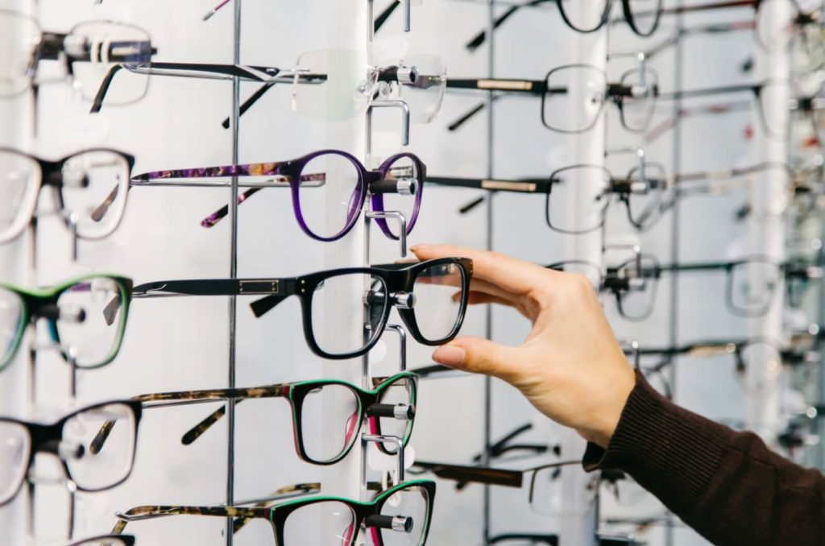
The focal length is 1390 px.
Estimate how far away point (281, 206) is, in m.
0.782
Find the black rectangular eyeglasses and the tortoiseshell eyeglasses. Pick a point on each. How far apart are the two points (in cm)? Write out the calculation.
Black rectangular eyeglasses: at (350, 299), depth ≈ 68.7 cm
Tortoiseshell eyeglasses: at (308, 411), depth ≈ 70.0 cm
Difference across the image ≈ 6.1 cm
Depth difference = 70.0 - 68.7 = 1.3 cm
Straight-line distance = √(difference across the image² + depth difference²) = √(6.1² + 1.3²) = 6.2 cm
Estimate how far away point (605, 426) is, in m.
0.793
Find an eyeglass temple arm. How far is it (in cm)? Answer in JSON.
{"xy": [188, 400], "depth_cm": 66.5}
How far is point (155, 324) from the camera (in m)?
0.721
